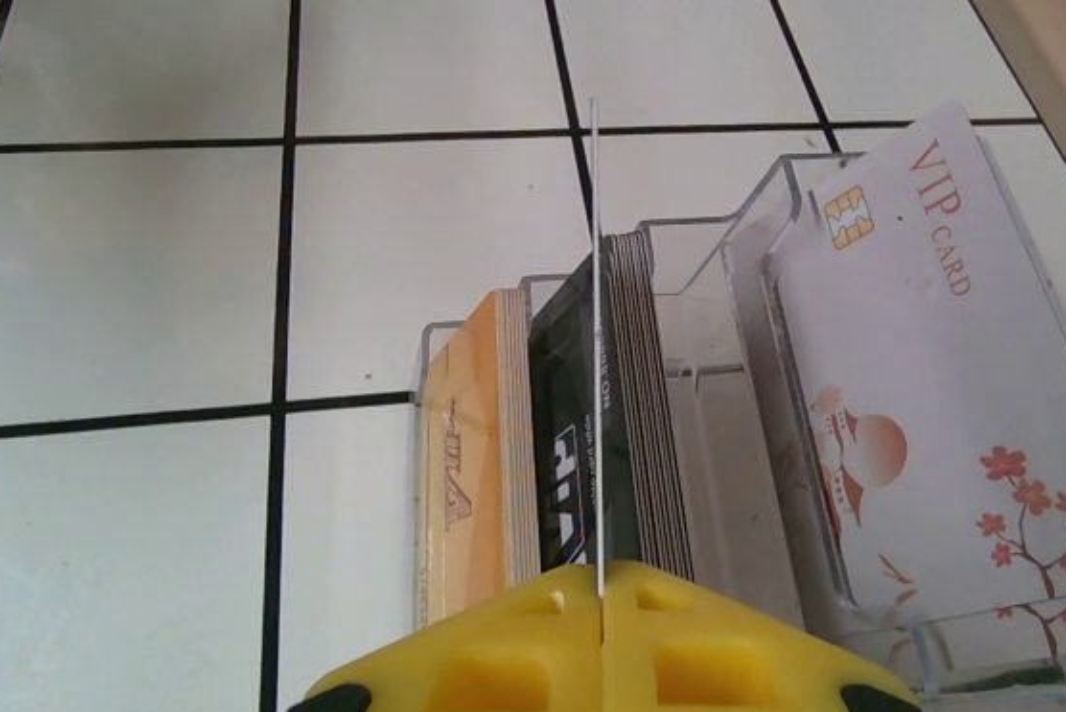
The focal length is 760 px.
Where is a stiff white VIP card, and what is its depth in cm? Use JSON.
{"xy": [976, 486], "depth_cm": 11.5}
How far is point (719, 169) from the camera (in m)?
0.28
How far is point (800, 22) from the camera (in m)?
0.33
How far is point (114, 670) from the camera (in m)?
0.17
